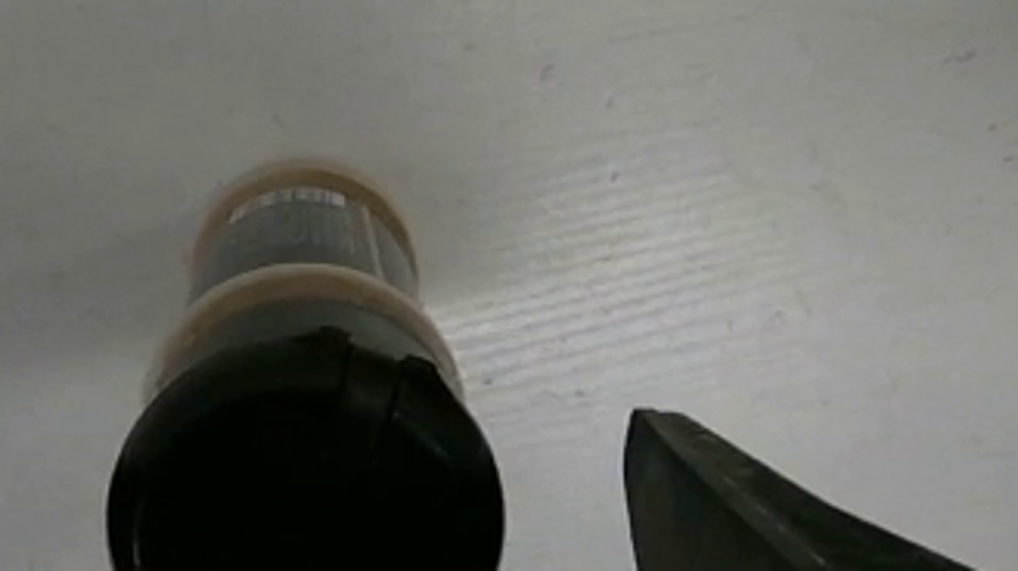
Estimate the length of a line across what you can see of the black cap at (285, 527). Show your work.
True size ≈ 4.1 cm
Edges: (113, 562), (499, 485)
Apparent size = √((499 - 113)² + (562 - 485)²) = 394 px
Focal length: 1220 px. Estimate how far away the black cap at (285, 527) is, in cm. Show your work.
Distance from the camera = focal length · true size / apparent size = 1220 · 4.1 / 394 = 12.7 cm
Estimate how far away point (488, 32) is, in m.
0.21
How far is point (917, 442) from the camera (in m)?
0.23
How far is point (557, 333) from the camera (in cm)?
22.7
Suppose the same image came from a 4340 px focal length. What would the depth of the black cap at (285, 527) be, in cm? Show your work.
Distance from the camera = focal length · true size / apparent size = 4340 · 4.1 / 394 = 45.2 cm
